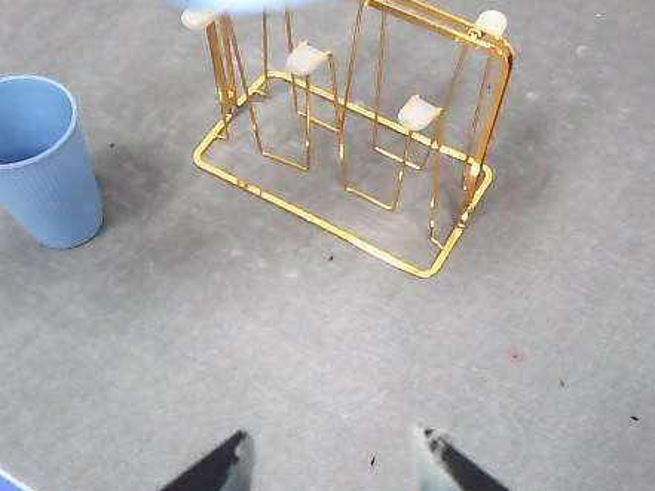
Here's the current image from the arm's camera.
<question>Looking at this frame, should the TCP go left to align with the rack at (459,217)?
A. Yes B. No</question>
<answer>B</answer>
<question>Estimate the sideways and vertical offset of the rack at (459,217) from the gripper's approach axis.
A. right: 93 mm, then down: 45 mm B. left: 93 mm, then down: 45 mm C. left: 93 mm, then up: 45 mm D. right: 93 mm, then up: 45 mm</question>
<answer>A</answer>
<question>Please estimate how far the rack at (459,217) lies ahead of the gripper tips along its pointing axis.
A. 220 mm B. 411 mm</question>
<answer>B</answer>
